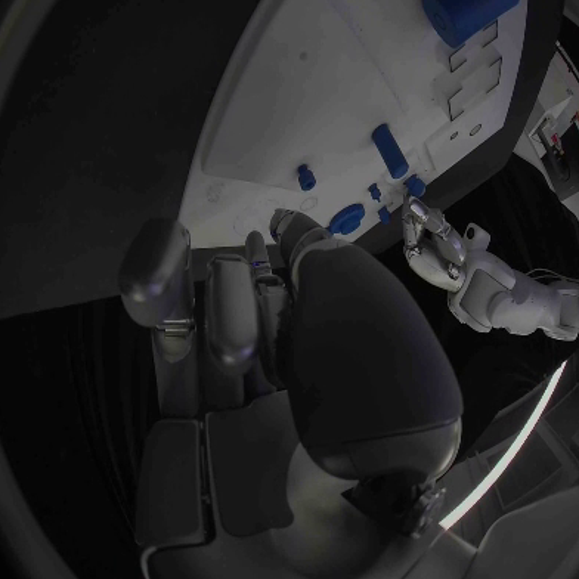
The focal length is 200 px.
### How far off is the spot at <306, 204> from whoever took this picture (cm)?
Around 24.0 cm.

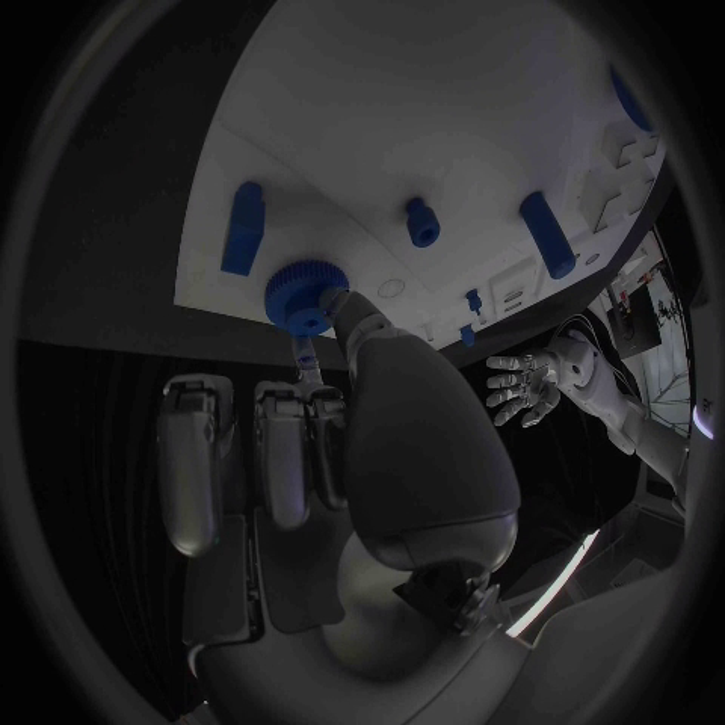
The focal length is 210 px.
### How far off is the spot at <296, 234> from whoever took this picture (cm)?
Around 10.2 cm.

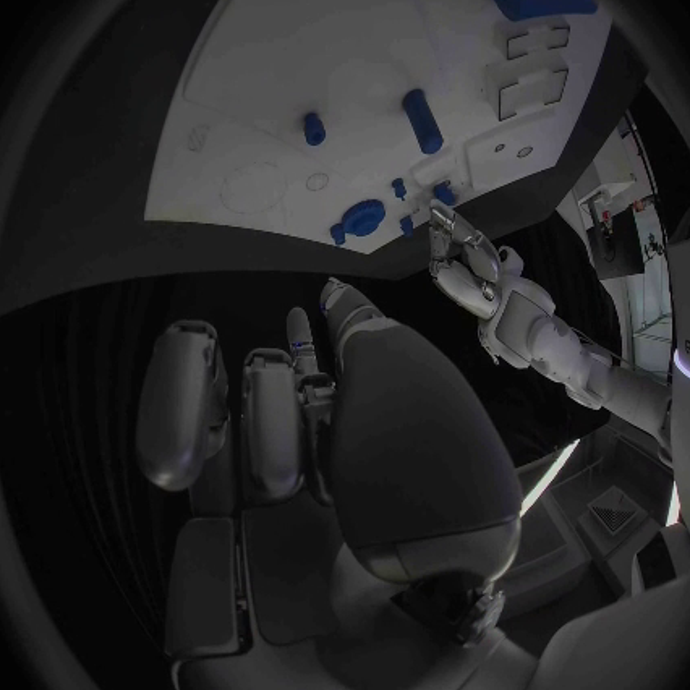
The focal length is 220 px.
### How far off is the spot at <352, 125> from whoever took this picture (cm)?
Around 13.4 cm.

